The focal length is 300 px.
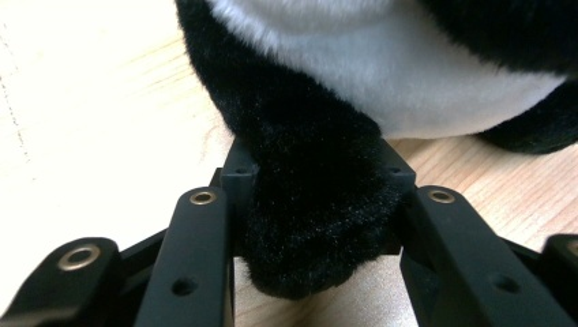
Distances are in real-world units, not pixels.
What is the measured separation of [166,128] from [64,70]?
68 mm

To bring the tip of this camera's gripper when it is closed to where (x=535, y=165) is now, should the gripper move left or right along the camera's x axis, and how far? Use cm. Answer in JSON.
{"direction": "right", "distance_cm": 10.0}

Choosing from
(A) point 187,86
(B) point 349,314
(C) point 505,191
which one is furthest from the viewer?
(A) point 187,86

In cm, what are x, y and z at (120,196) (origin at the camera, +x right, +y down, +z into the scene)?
(-6.5, 1.3, 11.4)

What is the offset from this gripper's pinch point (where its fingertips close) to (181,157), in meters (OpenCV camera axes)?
(-0.049, 0.002, 0.015)

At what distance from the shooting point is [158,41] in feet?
0.516

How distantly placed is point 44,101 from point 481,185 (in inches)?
7.73

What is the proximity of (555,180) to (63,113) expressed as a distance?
21.5 centimetres

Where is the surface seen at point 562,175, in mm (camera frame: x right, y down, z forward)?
(115, 5, 123)

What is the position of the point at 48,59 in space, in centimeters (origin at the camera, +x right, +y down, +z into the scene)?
(-12.2, -5.3, 14.9)

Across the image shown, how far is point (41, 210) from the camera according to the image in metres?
0.111

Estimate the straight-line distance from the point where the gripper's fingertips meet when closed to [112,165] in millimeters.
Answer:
78

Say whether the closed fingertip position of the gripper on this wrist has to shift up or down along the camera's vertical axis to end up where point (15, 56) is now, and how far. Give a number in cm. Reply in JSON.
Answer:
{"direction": "up", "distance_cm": 5.0}

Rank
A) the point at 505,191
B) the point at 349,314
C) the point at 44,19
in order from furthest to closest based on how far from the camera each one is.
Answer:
the point at 44,19
the point at 505,191
the point at 349,314

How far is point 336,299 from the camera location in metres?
0.098

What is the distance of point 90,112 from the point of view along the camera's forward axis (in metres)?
0.133

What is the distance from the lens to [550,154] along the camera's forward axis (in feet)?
0.420

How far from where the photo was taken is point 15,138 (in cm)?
12.6

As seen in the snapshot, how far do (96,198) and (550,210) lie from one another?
6.98 inches

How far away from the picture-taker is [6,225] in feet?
0.353

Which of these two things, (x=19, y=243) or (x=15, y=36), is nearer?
(x=19, y=243)

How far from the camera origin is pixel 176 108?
135 mm

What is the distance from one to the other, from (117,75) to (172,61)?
2.7cm

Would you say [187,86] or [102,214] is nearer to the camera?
[102,214]

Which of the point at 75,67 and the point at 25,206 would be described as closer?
the point at 25,206

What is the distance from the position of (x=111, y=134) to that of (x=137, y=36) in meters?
0.065

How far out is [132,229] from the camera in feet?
0.354
